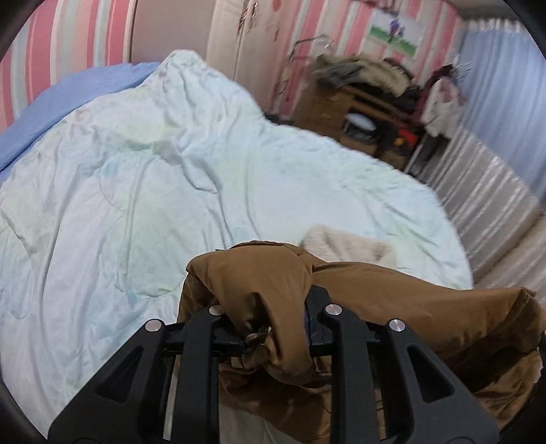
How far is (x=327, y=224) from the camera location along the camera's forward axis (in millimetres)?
535

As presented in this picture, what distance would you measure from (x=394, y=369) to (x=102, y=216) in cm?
40.9

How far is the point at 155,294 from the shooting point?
0.944 ft

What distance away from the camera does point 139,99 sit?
1.530 ft

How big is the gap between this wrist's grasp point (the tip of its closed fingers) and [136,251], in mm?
287

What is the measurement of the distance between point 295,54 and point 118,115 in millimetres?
2020

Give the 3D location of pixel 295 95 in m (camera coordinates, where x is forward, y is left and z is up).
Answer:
(2.008, -0.270, 1.356)

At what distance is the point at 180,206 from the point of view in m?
0.407

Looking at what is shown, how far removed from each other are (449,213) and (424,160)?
745 millimetres

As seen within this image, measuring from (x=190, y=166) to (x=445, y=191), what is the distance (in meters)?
2.102

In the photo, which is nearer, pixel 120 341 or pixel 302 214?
pixel 120 341

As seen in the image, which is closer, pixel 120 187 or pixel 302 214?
pixel 120 187

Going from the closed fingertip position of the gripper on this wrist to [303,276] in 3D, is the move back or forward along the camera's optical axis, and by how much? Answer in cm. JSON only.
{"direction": "back", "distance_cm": 3.8}

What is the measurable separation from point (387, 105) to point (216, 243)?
195.6 cm

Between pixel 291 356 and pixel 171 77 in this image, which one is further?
pixel 171 77

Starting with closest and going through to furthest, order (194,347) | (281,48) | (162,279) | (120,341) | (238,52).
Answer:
(194,347) < (120,341) < (162,279) < (238,52) < (281,48)

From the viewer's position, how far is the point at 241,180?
0.551 metres

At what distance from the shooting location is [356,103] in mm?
1626

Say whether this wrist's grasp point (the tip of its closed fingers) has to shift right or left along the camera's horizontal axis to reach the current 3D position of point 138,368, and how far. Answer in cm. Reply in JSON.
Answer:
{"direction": "left", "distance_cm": 4.1}

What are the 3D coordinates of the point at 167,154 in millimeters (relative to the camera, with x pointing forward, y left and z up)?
(443, 248, 155)

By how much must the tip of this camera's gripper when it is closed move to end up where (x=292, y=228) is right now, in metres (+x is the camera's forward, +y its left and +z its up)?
(0.376, -0.053, 0.012)

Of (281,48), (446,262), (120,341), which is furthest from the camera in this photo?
(281,48)

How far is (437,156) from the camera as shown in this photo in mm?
1609

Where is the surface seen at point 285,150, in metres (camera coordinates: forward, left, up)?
(0.703, -0.050, 0.239)

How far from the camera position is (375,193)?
66.1 cm

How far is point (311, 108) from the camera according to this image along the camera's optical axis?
178.3 cm

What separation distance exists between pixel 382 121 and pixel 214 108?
5.751 ft
